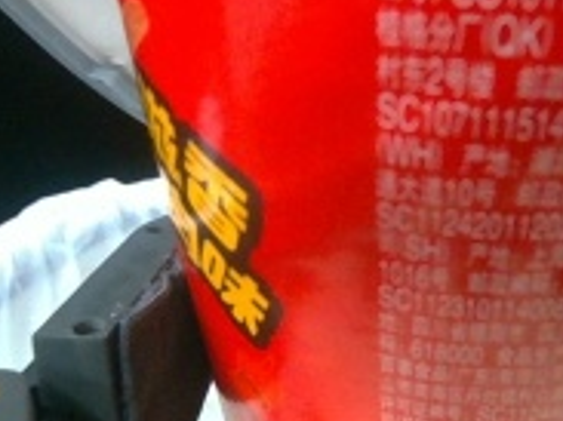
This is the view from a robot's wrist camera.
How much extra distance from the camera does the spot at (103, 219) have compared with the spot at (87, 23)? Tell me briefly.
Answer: Approximately 5.2 centimeters.
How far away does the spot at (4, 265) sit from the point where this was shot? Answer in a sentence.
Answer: It's roughly 29.5 centimeters from the lens.
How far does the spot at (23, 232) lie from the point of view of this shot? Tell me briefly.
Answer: 30.8 centimeters from the camera.
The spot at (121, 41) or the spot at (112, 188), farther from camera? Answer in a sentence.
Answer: The spot at (112, 188), it's more distant.
